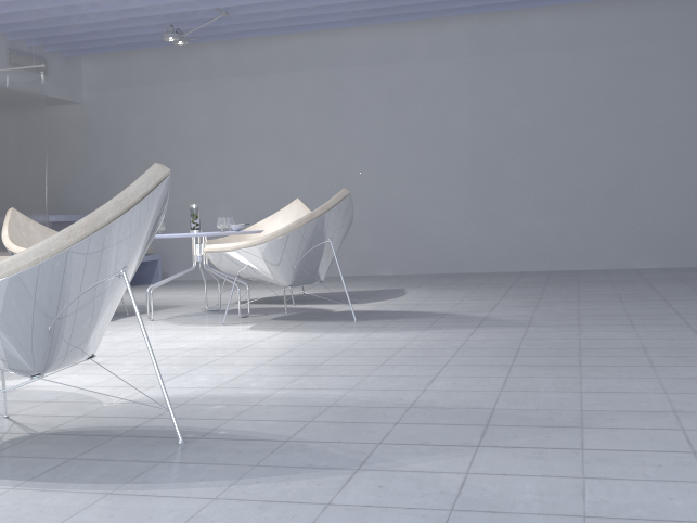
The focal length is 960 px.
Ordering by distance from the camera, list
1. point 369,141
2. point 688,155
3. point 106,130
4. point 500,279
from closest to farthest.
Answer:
point 500,279
point 688,155
point 369,141
point 106,130

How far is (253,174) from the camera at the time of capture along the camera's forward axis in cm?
1007

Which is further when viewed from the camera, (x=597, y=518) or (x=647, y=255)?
(x=647, y=255)

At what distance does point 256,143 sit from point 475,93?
7.59 feet

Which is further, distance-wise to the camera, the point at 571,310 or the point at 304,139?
the point at 304,139

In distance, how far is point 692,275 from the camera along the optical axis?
320 inches

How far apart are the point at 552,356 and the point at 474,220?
5.71m

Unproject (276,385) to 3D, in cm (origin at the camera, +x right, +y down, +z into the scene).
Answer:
(-26, 44, 345)

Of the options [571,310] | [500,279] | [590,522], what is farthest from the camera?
[500,279]

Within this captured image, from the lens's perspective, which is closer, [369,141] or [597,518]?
[597,518]

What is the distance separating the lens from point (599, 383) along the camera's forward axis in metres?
3.30

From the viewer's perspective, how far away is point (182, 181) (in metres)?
10.3

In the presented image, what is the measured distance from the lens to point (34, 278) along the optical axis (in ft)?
7.47

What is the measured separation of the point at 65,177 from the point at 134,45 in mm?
1790

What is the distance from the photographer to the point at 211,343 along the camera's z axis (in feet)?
15.5

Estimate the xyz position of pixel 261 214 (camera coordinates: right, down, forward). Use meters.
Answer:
(-0.91, -0.50, 10.07)

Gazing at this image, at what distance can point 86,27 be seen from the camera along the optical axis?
8.80 m

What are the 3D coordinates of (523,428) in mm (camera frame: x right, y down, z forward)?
(467, 446, 2663)

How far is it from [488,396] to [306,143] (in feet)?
23.1

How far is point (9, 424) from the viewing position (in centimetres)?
290

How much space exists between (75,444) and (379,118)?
7.46 meters

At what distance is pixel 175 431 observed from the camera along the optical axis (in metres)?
2.74

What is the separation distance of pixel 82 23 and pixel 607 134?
16.4 ft
